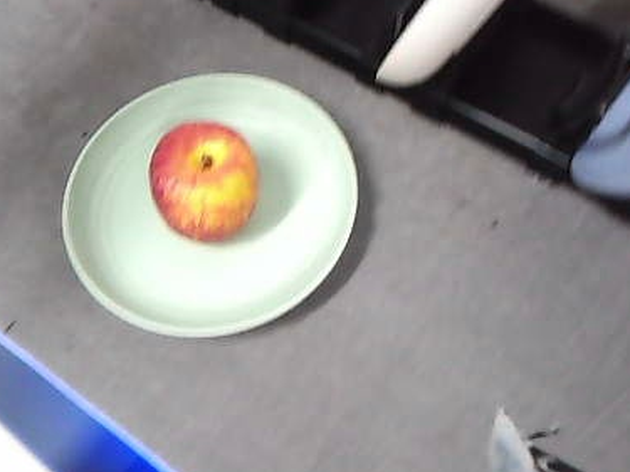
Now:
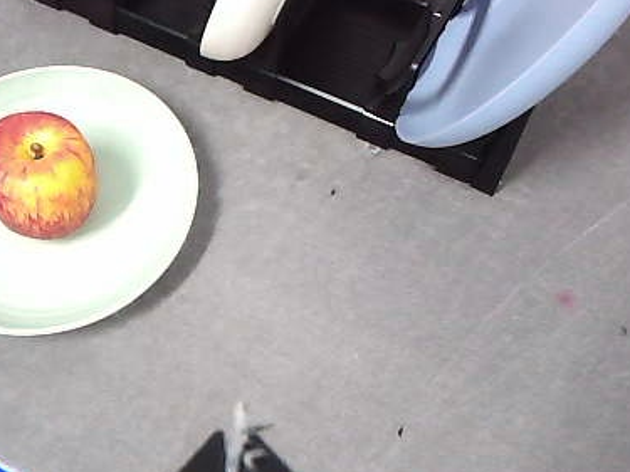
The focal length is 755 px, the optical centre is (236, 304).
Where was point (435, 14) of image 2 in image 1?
[626, 51]
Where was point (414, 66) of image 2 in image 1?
[600, 106]
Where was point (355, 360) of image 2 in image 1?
[500, 399]
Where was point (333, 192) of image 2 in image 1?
[494, 224]
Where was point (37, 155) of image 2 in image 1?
[207, 166]
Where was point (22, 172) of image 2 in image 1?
[192, 181]
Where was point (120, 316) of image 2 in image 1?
[267, 327]
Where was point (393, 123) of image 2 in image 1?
[569, 160]
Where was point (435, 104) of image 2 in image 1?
[618, 145]
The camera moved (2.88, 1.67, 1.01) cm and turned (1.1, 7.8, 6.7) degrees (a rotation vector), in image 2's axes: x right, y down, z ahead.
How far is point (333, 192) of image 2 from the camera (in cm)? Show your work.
In image 1: (494, 224)
Lens distortion: small
With the camera's turn undone = (494, 224) rotated by (-1.1, -7.8, -6.7) degrees = (374, 219)
Disparity in x = 374 - 333 = 41 px
Pixels from centre = 374 - 236 = 138 px
Depth = (focal length * move right - pixels from centre * move ahead) / disparity = (755 * 2.88 - 138 * 1.01) / 41 = (2174.4 - 139.38) / 41 = 2035.02 / 41 = 49.6 cm
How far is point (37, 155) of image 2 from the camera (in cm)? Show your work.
In image 1: (207, 166)
Lens distortion: small
With the camera's turn undone = (207, 166) rotated by (-1.1, -7.8, -6.7) degrees = (88, 189)
Disparity in x = 88 - 37 = 51 px
Pixels from centre = 88 - 236 = -148 px
Depth = (focal length * move right - pixels from centre * move ahead) / disparity = (755 * 2.88 - (-148) * 1.01) / 51 = (2174.4 - (-149.48)) / 51 = 2323.88 / 51 = 45.6 cm
